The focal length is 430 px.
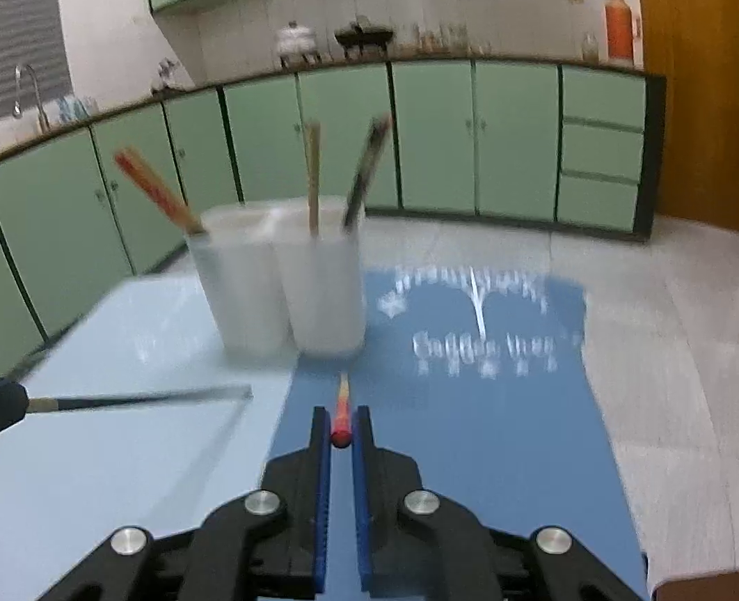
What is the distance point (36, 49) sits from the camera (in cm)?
133.0

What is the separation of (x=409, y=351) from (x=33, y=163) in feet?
4.933

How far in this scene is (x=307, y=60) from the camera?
1999 millimetres

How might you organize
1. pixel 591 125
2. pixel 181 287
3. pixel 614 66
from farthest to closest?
pixel 591 125
pixel 614 66
pixel 181 287

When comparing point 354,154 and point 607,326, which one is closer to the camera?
point 607,326

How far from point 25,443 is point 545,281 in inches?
22.91

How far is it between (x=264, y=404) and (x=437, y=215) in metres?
1.770

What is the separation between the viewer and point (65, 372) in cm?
37.9

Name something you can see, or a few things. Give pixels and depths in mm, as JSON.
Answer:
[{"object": "dark countertop", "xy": [477, 57], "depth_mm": 1508}, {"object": "blue cloth", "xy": [511, 391], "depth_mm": 326}]

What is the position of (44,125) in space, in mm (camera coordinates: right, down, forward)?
(-1477, -833, 1421)

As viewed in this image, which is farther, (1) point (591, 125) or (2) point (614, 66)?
(1) point (591, 125)

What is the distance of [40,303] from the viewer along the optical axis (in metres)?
1.226

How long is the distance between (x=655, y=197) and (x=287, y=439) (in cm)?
185.9

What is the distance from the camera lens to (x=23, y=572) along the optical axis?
7.05 inches

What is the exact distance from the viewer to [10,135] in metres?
1.339

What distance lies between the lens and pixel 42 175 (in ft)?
3.744

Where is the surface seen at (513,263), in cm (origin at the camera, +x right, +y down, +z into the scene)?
(55.5, -14.4, 158.2)

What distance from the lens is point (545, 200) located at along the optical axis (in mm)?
1732
